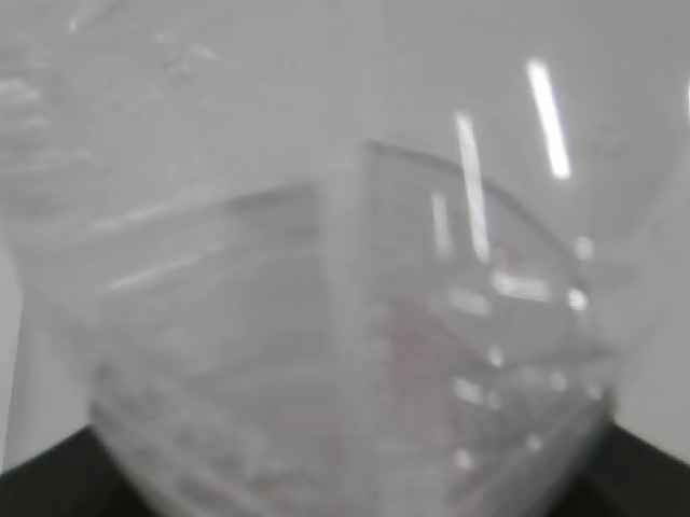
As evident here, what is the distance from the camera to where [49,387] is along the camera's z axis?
1.469ft

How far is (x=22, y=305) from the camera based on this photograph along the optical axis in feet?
1.52

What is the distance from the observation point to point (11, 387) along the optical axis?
1.471 feet

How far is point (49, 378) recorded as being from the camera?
1.475 ft

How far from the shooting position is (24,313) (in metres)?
0.46

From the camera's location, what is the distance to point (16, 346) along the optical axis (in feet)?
1.51

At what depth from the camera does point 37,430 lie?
43.8cm
